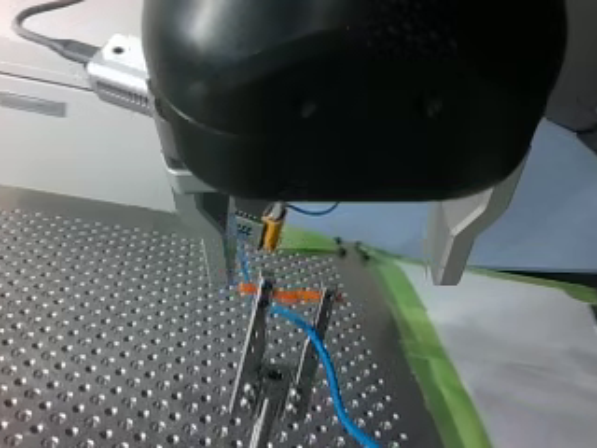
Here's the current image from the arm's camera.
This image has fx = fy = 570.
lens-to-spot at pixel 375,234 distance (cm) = 79.8
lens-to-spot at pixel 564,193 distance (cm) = 93.9
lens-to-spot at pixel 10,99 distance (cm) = 103.1
